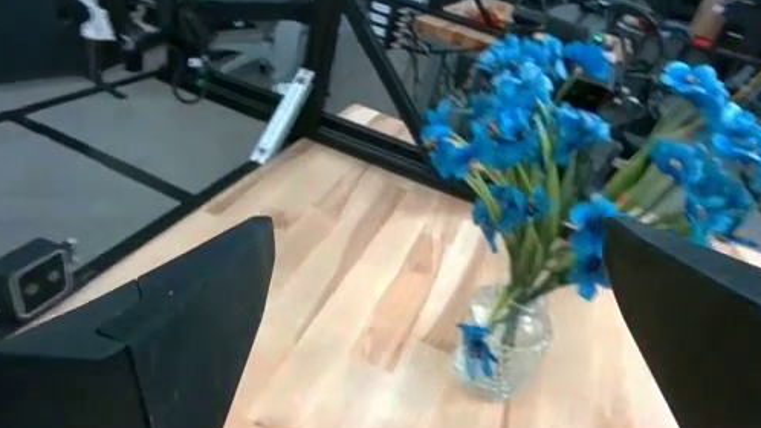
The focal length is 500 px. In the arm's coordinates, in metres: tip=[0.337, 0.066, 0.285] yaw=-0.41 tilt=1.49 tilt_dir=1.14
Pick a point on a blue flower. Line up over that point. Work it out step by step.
Blue flower: at (479, 358)
Going straight down, the gripper lands: below the picture
Error right in the picture ≈ 0.057 m
Error up in the picture ≈ 0.090 m
Picture right, in the arm's axes = (cos(yaw), sin(yaw)) = (cos(-0.41), sin(-0.41)) = (0.917, -0.399)
Picture up, in the arm's axes = (-sin(yaw), cos(yaw)) = (0.399, 0.917)
Move = error right × picture right + error up × picture up = 0.057 × (0.917, -0.399) + 0.090 × (0.399, 0.917) = (0.088, 0.060) m
Goal = tip + move = (0.337, 0.066) + (0.088, 0.060) = (0.425, 0.126) m
Distance to move = √(0.088² + 0.060²) = 0.107 m
Lined up already (within 0.02 m)? 0.107 ≥ 0.02, so no
